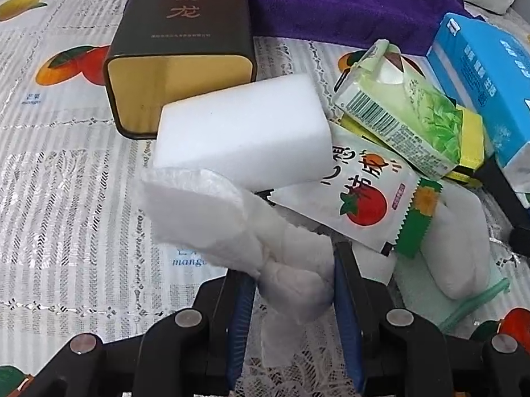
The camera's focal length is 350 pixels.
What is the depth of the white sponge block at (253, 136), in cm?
15.9
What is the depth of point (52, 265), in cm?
13.9
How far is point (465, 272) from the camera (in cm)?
15.2
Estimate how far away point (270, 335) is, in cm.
12.5
